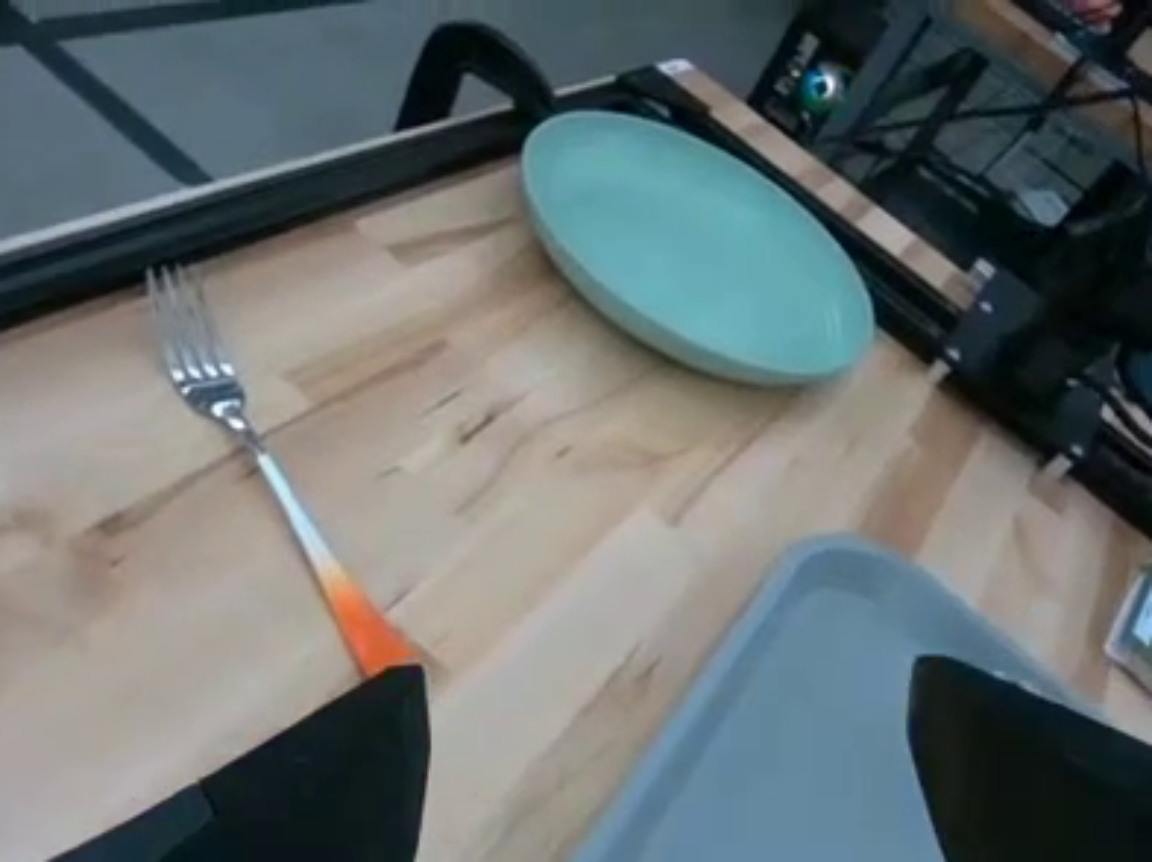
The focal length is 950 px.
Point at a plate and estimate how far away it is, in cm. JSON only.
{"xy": [699, 259], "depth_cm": 64.6}
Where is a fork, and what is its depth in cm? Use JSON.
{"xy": [203, 376], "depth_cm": 40.4}
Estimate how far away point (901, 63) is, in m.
2.226
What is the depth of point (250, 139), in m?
2.071
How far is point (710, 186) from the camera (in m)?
0.694
